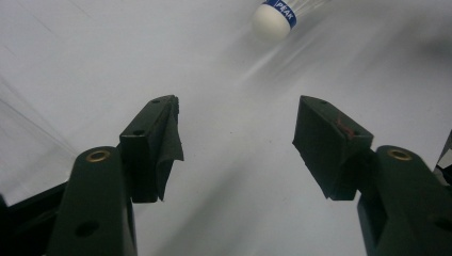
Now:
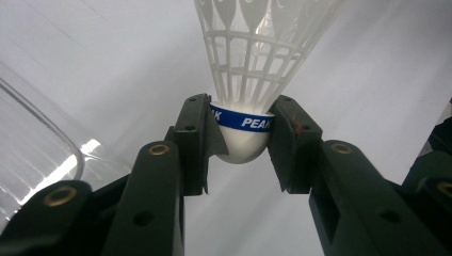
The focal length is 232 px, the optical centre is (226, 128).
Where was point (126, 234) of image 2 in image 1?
on the gripper
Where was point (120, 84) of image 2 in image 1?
[95, 76]
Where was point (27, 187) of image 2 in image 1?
out of view
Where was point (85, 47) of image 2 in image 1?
[66, 40]
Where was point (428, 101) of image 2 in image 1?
[436, 113]
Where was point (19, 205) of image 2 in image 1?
out of view
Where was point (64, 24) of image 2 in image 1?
[50, 19]
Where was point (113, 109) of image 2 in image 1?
[81, 99]
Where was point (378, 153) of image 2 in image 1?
hidden
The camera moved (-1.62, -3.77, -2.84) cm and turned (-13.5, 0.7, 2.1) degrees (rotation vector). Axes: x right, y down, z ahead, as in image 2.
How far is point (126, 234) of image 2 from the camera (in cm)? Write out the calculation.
Match in image 1: it moves with the camera, so can't triangulate
Estimated depth ≈ 4.8 cm
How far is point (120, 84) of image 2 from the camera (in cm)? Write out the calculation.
Match in image 1: (95, 76)
Lens distortion: small
Corrected for the turn = (95, 76) rotated by (13.5, -0.7, -2.1) degrees = (77, 19)
Parallax in y = 19 - 84 = -65 px
Pixels from centre = 19 - 128 = -109 px
Depth = (focal length · move down - pixels from centre · move ahead) / parallax = (232 · (-3.77) - (-109) · (-2.84)) / (-65) = (-874.64 - 309.56) / (-65) = -1184.2 / (-65) = 18.2 cm
